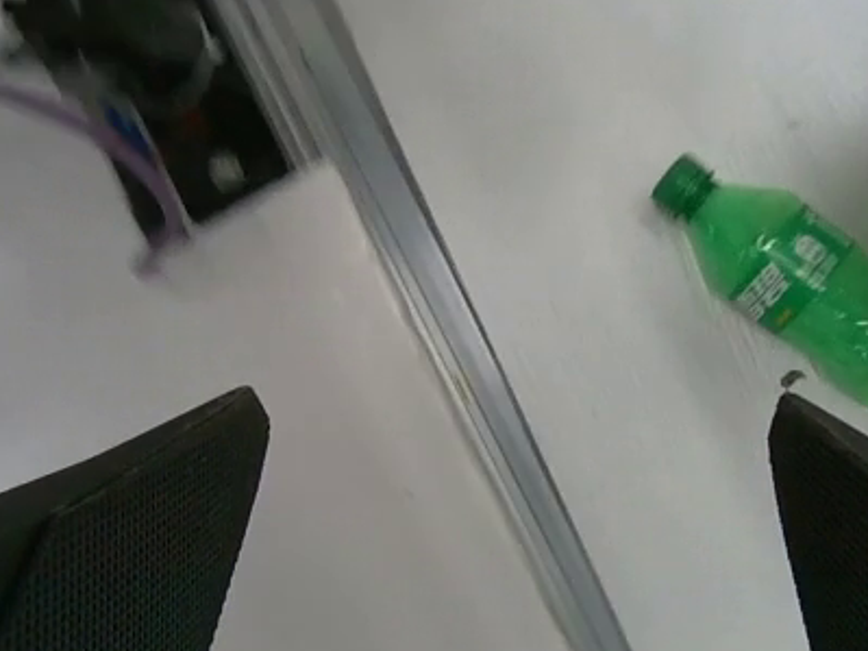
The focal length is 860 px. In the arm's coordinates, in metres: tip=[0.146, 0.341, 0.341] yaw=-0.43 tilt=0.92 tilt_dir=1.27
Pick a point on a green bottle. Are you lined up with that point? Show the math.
Green bottle: pixel (806, 284)
Where the gripper would land if lowered straight down: (636, 359)
Offset right in the image ~ 0.084 m
Offset up in the image ~ 0.038 m
Image right, in the arm's axes = (cos(yaw), sin(yaw)) = (cos(-0.43), sin(-0.43)) = (0.909, -0.417)
Image up, in the arm's axes = (-sin(yaw), cos(yaw)) = (0.417, 0.909)
Move = offset right * image right + offset up * image up = 0.084 * (0.909, -0.417) + 0.038 * (0.417, 0.909) = (0.092, 0.000) m
Goal = tip + move = (0.146, 0.341) + (0.092, 0.000) = (0.238, 0.341) m
Length of the move = sqrt(0.092**2 + 0.000**2) = 0.092 m
Lined up (within 0.02 m)? 0.092 >= 0.02, so no
